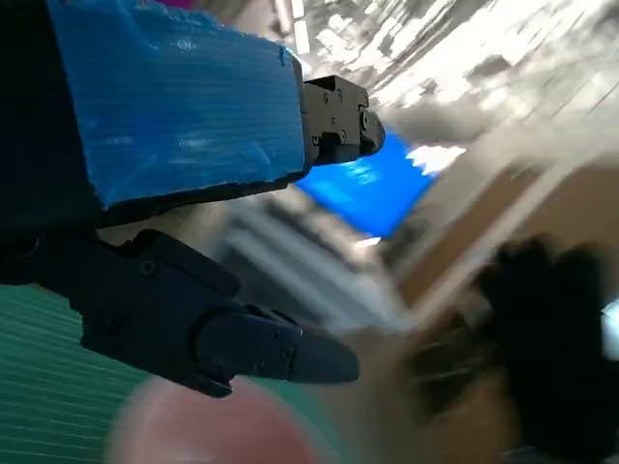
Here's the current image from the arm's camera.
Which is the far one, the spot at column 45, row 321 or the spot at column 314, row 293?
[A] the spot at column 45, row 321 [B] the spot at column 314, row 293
[B]
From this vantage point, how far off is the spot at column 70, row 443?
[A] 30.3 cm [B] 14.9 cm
[A]
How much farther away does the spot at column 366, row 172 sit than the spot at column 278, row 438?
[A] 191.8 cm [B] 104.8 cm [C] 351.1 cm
[B]
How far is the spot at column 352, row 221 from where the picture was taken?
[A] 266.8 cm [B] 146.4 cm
[B]
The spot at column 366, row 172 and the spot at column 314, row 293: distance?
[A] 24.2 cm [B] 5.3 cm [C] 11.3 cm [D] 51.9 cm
[D]
